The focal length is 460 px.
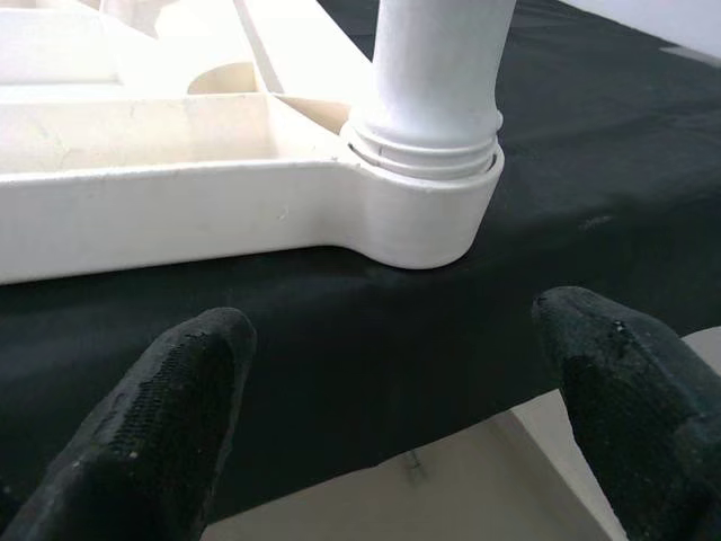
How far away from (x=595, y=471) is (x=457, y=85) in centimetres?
12.9

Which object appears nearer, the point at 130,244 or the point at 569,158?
the point at 130,244

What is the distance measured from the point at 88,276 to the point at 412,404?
15.8cm

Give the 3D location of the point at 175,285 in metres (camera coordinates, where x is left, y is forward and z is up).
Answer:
(0.075, 0.181, -0.005)

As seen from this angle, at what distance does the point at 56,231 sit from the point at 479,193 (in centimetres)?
15.7

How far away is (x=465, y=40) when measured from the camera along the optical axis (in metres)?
0.15

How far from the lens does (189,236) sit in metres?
0.18

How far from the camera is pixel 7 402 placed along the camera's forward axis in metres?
0.15

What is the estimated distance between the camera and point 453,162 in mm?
168

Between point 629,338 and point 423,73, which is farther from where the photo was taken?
point 423,73

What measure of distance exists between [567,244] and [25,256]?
23.6 centimetres

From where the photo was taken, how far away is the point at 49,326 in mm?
163

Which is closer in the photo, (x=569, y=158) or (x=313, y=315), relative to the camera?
(x=313, y=315)

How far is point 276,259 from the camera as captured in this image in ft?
0.65

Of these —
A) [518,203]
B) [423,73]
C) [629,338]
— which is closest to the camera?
[629,338]

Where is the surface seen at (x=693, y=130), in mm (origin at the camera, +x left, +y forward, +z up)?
(-248, 342, 107)

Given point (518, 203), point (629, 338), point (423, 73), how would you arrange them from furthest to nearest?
point (518, 203) > point (423, 73) > point (629, 338)

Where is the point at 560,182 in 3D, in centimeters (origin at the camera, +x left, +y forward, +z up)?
(-11.2, 26.1, 5.2)

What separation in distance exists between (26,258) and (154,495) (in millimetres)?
147

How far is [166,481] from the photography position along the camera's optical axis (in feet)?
0.21

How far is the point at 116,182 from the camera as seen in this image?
0.509 feet

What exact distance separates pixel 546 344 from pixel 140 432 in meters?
0.08

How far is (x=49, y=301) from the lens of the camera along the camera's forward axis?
0.557 ft
